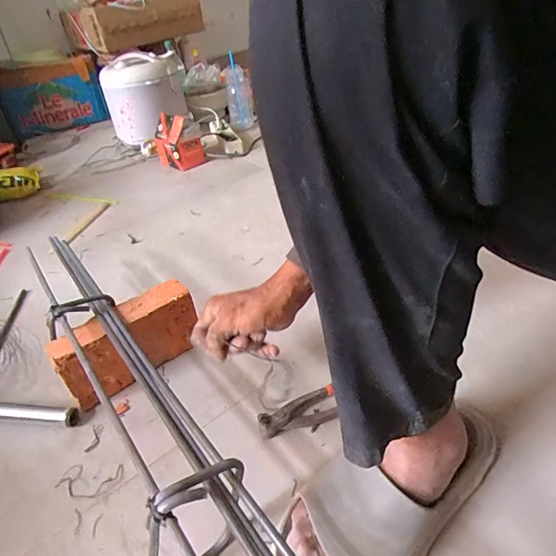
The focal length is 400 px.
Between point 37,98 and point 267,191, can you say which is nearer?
point 267,191

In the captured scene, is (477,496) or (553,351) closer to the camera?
(477,496)

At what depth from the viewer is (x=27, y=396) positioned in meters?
0.560

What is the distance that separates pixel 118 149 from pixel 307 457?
49.44 inches

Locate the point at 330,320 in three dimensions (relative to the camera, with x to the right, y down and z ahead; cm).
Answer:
(2.8, 2.3, 21.8)

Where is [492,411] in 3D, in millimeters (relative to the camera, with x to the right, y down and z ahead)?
(252, 157, 476)

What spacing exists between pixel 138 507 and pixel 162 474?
4.0cm

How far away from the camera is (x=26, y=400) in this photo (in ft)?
1.812

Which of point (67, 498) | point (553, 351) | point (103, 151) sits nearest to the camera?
point (67, 498)

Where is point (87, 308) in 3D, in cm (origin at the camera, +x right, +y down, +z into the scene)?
(-24.7, 3.9, 52.5)

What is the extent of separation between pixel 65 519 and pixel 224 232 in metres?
0.592

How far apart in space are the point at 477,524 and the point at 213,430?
29.6 centimetres

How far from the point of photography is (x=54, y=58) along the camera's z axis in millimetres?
1518

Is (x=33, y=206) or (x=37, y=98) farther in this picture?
(x=37, y=98)

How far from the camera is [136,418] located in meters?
0.526

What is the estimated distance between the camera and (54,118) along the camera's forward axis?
149.0cm

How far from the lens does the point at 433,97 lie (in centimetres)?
14.3

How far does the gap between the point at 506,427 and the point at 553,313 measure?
7.95 inches

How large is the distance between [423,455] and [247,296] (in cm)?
23.3

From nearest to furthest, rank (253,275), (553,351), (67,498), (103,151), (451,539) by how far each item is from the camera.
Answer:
(451,539)
(67,498)
(553,351)
(253,275)
(103,151)

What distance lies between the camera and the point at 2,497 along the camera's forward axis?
0.456m

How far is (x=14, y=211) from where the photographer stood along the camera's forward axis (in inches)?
39.13

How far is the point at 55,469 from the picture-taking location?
1.568ft
